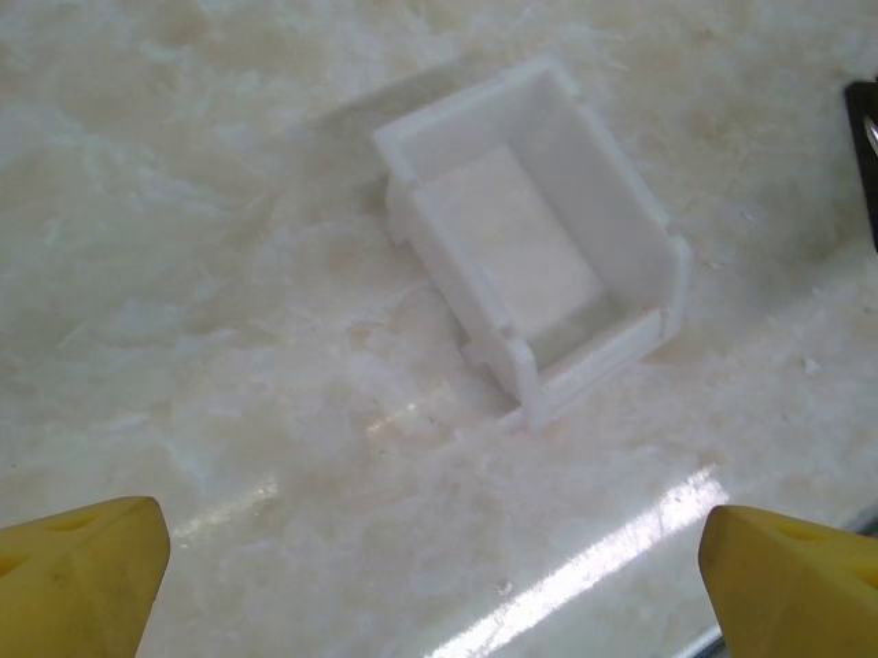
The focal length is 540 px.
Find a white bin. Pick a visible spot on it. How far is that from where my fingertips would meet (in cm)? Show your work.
Where the fingertips would meet: pixel (434, 530), depth ≈ 9.4 cm
White bin: pixel (526, 213), depth ≈ 36.9 cm
Ahead = object depth − fingertip depth = 36.9 − 9.4 = 27.5 cm
Right of the fingertips ≈ 6.5 cm
Down from the fingertips ≈ -11.7 cm
Distance = √(ahead² + right² + down²) = √(27.5² + 6.5² + (-11.7)²) = 30.6 cm
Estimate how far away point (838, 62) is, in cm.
44.1
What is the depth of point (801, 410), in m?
0.373
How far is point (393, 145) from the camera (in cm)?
27.8
